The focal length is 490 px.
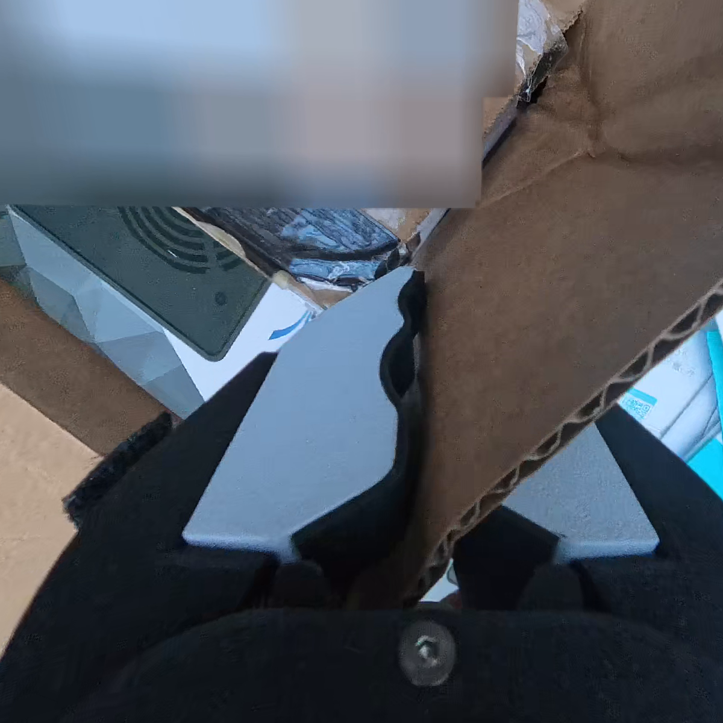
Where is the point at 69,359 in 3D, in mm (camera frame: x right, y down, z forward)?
(-229, -6, 442)

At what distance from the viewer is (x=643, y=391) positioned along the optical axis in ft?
1.602

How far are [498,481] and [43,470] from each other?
37.3cm

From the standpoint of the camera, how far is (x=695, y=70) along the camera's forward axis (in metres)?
0.066

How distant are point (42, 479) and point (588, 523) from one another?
0.385 meters

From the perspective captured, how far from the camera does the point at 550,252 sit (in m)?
0.088

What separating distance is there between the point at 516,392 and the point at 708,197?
3.9 cm

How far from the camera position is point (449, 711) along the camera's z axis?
0.155 feet

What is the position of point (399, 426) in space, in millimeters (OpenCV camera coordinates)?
(7, 10, 80)

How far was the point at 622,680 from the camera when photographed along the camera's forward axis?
47 mm

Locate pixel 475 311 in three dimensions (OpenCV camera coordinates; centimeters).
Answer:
(2.6, -1.1, 10.1)

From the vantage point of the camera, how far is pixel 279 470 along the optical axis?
76mm

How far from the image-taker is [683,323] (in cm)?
5.3

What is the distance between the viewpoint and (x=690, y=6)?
68 mm

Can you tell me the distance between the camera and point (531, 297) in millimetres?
85
